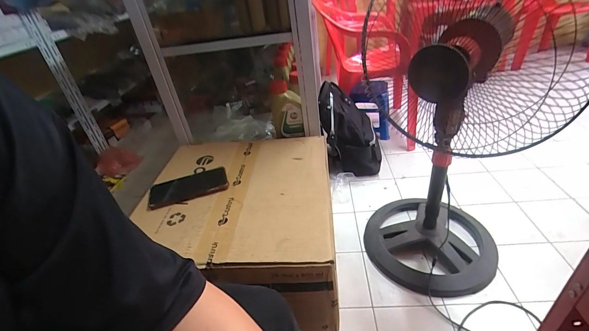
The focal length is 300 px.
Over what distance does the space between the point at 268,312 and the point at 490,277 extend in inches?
33.09

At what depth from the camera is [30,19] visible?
142.5 cm

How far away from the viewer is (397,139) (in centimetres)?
164.2

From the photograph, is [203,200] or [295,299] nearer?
[295,299]

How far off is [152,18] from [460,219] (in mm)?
1147

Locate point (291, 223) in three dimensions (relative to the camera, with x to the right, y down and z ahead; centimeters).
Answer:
(-0.6, 10.4, 53.5)

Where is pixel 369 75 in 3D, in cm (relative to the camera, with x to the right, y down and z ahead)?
(41.6, -49.6, 164.2)

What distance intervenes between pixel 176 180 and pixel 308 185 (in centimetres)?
29.4

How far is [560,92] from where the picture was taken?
0.472m

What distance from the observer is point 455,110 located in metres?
0.753

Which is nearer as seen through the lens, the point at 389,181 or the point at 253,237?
the point at 253,237

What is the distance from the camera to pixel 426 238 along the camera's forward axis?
0.957m

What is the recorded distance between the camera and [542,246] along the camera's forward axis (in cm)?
100.1

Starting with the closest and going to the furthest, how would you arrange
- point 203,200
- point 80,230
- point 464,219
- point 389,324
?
point 80,230
point 203,200
point 389,324
point 464,219

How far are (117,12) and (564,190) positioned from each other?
264.9 centimetres

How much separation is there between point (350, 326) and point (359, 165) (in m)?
0.733

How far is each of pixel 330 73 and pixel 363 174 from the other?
1.577m

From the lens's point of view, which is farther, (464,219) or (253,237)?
(464,219)

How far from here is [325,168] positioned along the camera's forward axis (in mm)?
668

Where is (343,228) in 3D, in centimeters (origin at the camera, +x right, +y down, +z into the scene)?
(18.8, 24.4, 115.5)

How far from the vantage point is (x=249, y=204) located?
587 millimetres

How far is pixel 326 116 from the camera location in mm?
1248

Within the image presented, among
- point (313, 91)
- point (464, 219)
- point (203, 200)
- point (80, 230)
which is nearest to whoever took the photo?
point (80, 230)
